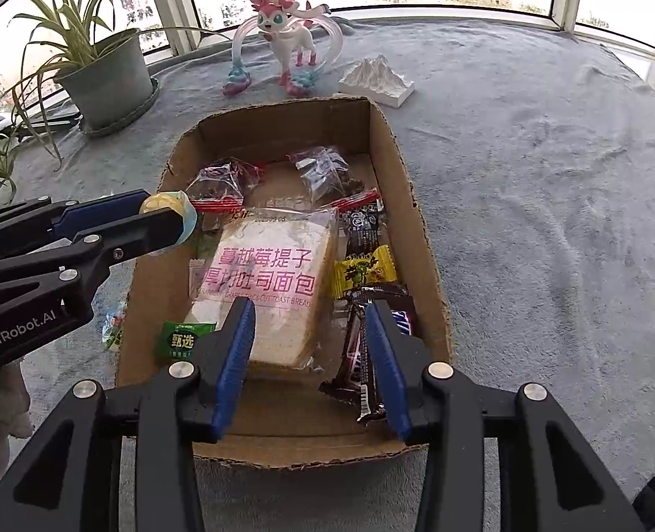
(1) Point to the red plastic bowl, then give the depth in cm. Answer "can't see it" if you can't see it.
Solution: can't see it
(2) Is the yellow candy near 362,271 out past 10 cm from the camera? Answer "can't see it" if you can't see it.
Solution: yes
(3) what depth is the open cardboard box near 391,137 at
Answer in cm. A rough figure will do. Answer "can't see it" if you can't see it.
Solution: 22
(4) Give the depth of the point at 407,384 relative to the camera. Answer in cm. A rough figure will do.
Solution: 8
